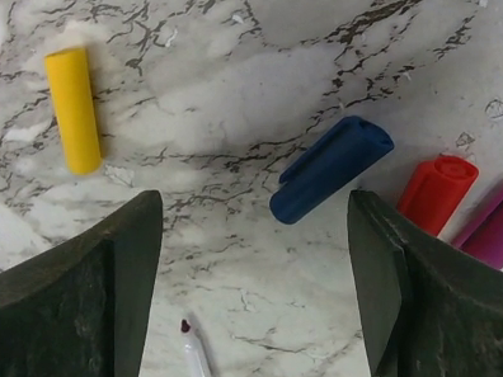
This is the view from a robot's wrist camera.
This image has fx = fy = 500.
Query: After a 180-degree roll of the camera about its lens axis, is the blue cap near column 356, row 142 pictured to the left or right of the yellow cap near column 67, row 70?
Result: left
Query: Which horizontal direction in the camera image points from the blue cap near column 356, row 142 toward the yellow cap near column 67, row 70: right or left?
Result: left
